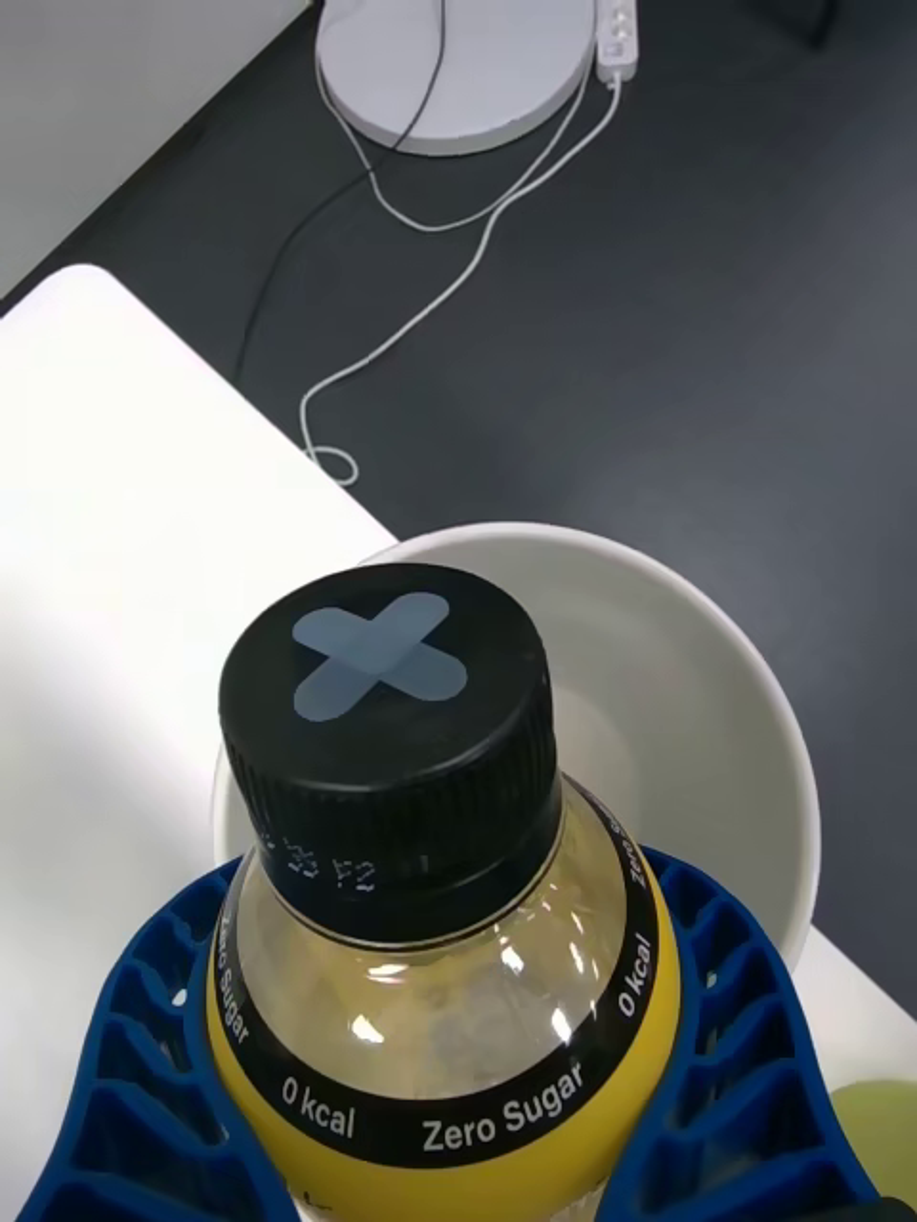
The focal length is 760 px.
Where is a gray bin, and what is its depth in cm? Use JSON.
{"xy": [746, 669], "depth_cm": 26.4}
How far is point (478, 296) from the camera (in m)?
1.430
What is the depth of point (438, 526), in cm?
132.8
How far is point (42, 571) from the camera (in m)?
0.558
